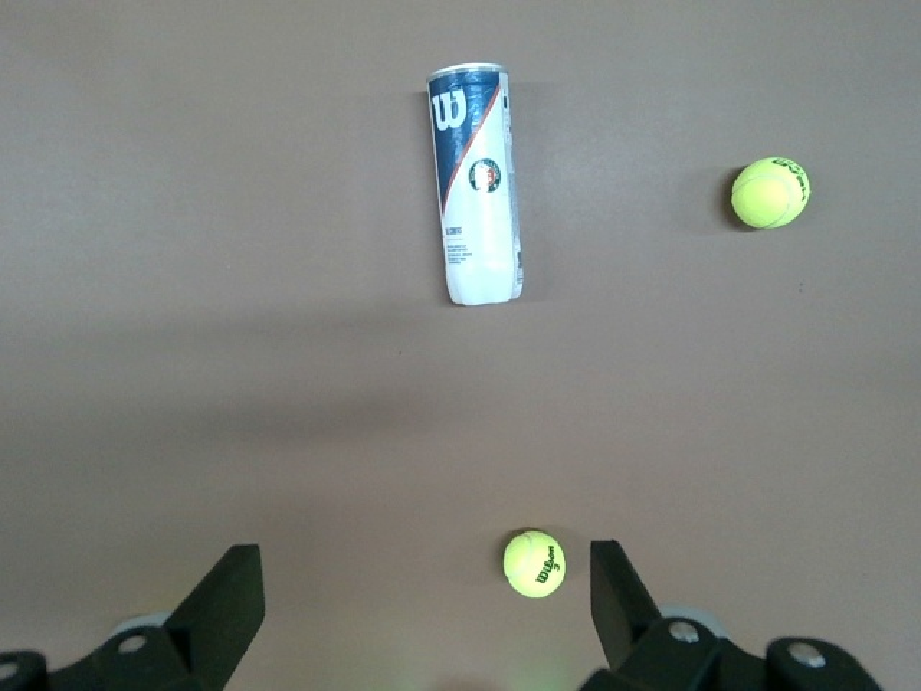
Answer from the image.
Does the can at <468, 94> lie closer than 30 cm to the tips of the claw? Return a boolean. false
